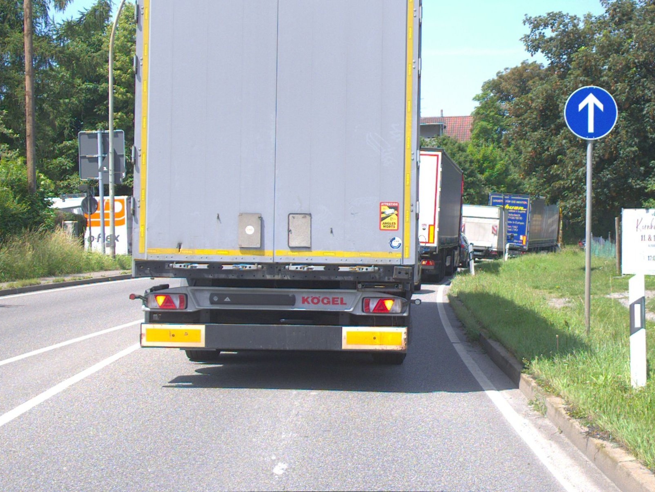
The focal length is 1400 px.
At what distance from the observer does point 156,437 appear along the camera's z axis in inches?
389

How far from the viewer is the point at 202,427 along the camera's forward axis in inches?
410

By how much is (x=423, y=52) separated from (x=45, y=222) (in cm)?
2806

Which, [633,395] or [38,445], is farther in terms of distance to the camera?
[633,395]

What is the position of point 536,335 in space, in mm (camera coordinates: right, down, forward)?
(2453, 1039, 16423)

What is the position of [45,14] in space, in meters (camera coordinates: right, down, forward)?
(-7.88, -6.41, 39.22)

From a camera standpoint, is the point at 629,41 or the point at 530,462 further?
the point at 629,41

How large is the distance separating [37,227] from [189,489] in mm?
31199

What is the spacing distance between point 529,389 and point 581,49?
37.9 meters

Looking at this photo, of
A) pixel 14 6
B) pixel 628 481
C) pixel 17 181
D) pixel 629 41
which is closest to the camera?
pixel 628 481

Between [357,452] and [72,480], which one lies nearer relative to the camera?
[72,480]

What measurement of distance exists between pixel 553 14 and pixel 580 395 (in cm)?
4038

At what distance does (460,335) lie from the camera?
19700 millimetres

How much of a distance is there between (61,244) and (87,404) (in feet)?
81.3

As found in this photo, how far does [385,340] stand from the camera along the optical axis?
12.4 metres

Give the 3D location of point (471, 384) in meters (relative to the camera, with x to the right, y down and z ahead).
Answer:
(1.39, 1.33, 13.57)

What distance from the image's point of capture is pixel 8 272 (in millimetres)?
30985

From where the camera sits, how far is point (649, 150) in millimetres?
40714

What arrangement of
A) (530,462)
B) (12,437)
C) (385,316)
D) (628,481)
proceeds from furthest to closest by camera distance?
(385,316)
(12,437)
(530,462)
(628,481)

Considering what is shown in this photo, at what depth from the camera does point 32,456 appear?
9.13 m

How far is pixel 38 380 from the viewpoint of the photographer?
43.5 feet

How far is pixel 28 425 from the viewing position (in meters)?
10.3

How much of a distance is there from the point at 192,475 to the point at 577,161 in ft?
137
